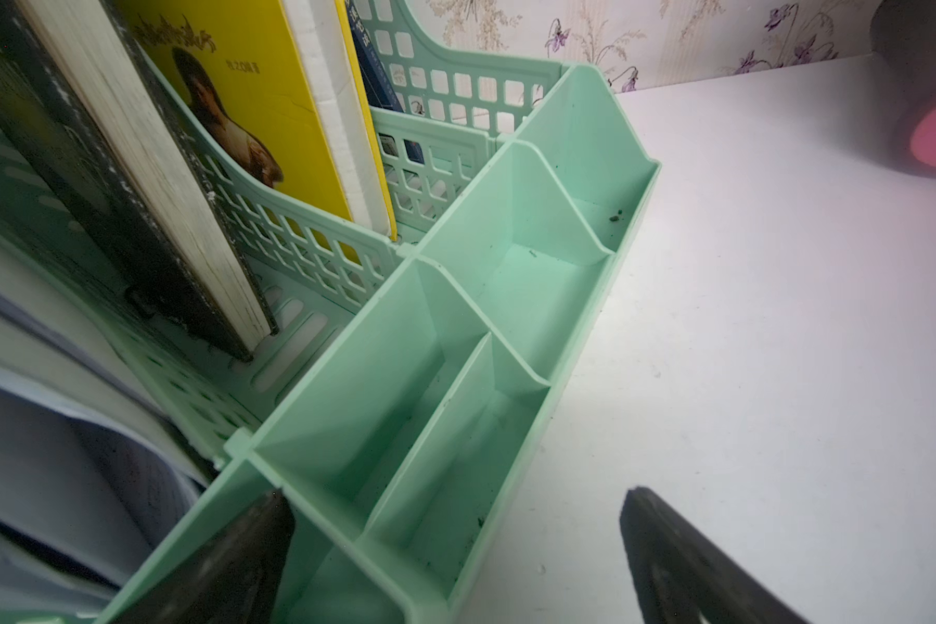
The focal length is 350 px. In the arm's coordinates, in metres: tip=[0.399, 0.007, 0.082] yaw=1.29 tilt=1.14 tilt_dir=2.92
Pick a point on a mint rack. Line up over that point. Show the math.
Mint rack: at (574, 177)
Where the gripper would land: (470, 527)
Gap right in the picture ~ 0.078 m
Gap up in the picture ~ 0.205 m
Picture right, in the arm's axes = (cos(yaw), sin(yaw)) = (cos(1.29), sin(1.29)) = (0.277, 0.961)
Picture up, in the arm's axes = (-sin(yaw), cos(yaw)) = (-0.961, 0.277)
Move = gap right * picture right + gap up * picture up = 0.078 * (0.277, 0.961) + 0.205 * (-0.961, 0.277) = (-0.175, 0.132) m
Target = tip + move = (0.399, 0.007) + (-0.175, 0.132) = (0.224, 0.139) m
Distance to move = sqrt((-0.175)**2 + 0.132**2) = 0.219 m
Lined up to begin with (within 0.02 m)? 0.219 >= 0.02, so no
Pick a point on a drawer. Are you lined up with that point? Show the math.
Drawer: at (558, 296)
Where the gripper would land: (470, 527)
Gap right in the picture ~ 0.050 m
Gap up in the picture ~ 0.104 m
Picture right, in the arm's axes = (cos(yaw), sin(yaw)) = (cos(1.29), sin(1.29)) = (0.277, 0.961)
Picture up, in the arm's axes = (-sin(yaw), cos(yaw)) = (-0.961, 0.277)
Move = gap right * picture right + gap up * picture up = 0.050 * (0.277, 0.961) + 0.104 * (-0.961, 0.277) = (-0.086, 0.077) m
Target = tip + move = (0.399, 0.007) + (-0.086, 0.077) = (0.313, 0.084) m
Distance to move = sqrt((-0.086)**2 + 0.077**2) = 0.115 m
Lined up (within 0.02 m)? 0.115 >= 0.02, so no
